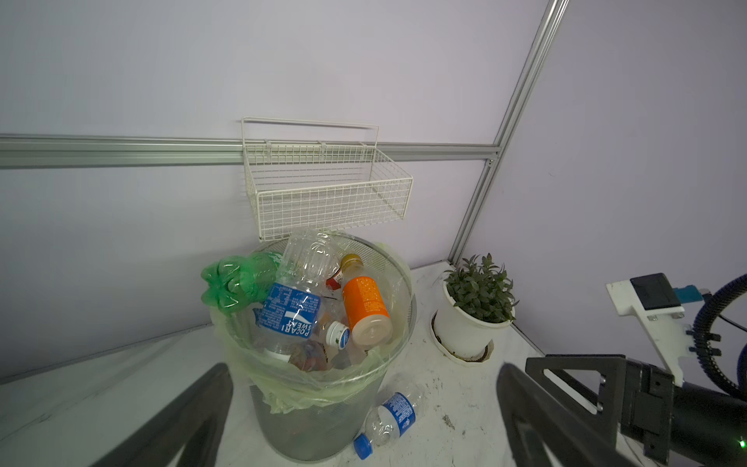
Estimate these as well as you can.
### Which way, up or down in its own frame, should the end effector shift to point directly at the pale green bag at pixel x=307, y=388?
Go down.

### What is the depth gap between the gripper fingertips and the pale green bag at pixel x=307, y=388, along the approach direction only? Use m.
0.111 m forward.

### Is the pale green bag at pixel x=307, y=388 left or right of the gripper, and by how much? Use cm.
Probably 5.7 cm to the left.

